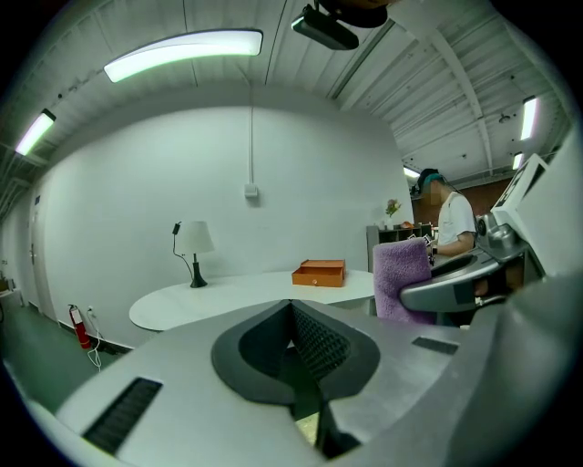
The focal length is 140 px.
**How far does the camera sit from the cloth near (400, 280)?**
12.0 centimetres

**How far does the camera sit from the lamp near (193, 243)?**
62.1 centimetres

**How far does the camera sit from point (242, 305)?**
47.6 centimetres

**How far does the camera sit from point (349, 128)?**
123.1 centimetres

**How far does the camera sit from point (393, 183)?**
135.0 centimetres

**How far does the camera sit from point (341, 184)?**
113.7 centimetres

